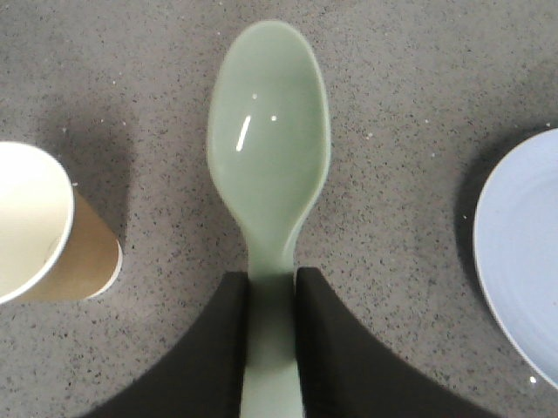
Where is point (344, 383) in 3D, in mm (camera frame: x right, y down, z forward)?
(12, 30, 67)

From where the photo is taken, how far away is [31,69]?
0.405 metres

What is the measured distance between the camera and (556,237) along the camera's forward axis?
345mm

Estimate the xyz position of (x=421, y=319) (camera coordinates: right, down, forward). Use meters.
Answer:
(0.118, 0.100, 0.333)

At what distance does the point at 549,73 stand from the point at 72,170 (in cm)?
44.3

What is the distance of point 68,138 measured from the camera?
0.381 m

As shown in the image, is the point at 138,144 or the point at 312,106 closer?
the point at 312,106

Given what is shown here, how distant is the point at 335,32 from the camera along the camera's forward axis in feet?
1.379

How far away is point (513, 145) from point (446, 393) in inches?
14.77

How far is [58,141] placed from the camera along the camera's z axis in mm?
380

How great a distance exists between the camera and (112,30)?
419mm

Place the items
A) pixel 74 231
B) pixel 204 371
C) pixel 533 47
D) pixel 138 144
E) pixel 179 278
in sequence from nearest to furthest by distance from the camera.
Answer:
pixel 204 371 → pixel 74 231 → pixel 179 278 → pixel 138 144 → pixel 533 47

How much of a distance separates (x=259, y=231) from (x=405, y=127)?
29.9 cm

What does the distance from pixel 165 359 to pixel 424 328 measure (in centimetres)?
29.9

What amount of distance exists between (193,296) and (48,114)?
0.212 m

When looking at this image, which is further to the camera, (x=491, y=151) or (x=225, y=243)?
(x=491, y=151)

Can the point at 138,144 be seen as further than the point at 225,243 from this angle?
Yes

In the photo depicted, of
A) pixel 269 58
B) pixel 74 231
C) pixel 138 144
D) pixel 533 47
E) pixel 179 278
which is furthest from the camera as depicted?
pixel 533 47

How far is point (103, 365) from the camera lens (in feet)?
1.050

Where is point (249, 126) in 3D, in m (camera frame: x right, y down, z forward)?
(-0.006, -0.020, 0.134)

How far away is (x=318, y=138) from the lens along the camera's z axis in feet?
0.439

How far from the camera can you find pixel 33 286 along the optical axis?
21.7cm

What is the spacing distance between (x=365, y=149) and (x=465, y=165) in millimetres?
86
